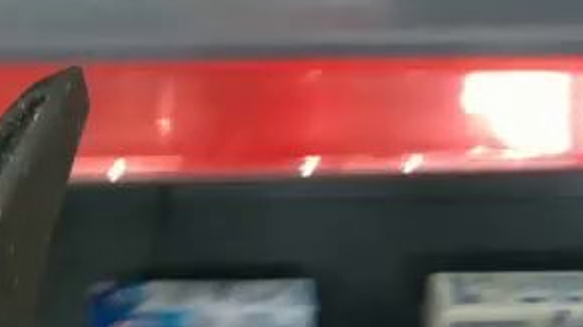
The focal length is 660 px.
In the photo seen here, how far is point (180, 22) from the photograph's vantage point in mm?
231

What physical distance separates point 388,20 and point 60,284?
516mm

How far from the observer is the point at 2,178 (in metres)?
0.094

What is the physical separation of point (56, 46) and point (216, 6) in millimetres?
58

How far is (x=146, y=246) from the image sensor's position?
2.226ft

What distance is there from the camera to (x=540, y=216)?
718 millimetres

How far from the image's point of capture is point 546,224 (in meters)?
0.710

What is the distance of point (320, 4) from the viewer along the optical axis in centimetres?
24.2

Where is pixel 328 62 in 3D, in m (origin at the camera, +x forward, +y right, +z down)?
(0.228, 0.013, -0.036)

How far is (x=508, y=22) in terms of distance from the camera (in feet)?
0.775

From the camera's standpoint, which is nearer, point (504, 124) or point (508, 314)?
point (504, 124)

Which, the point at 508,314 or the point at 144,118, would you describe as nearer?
the point at 144,118

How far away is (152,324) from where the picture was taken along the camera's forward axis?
1.975 ft

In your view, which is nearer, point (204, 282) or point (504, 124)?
point (504, 124)

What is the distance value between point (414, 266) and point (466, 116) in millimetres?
459

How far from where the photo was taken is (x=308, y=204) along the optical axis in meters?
0.717

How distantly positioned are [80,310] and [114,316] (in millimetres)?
55

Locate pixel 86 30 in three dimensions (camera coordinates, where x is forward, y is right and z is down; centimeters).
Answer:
(22.6, -7.2, -4.7)

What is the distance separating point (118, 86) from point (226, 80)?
0.037 meters

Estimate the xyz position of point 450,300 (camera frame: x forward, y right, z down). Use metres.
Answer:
(0.601, 0.144, 0.123)
